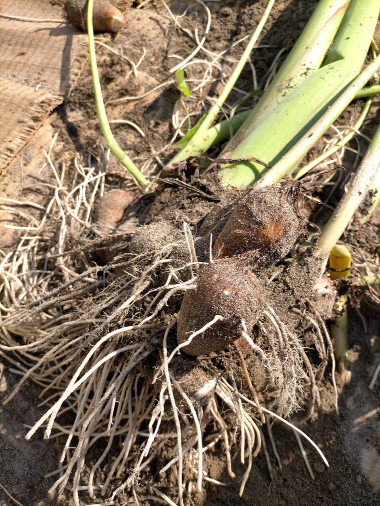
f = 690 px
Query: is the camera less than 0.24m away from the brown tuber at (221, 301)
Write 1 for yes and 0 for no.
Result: 0
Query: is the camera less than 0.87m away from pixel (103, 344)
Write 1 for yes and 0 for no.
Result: 1
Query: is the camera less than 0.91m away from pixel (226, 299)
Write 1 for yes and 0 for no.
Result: 1
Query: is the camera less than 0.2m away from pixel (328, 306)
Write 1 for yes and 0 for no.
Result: 0
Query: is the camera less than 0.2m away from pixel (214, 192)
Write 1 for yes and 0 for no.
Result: 0
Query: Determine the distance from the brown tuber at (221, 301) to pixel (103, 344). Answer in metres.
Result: The distance is about 0.127m.
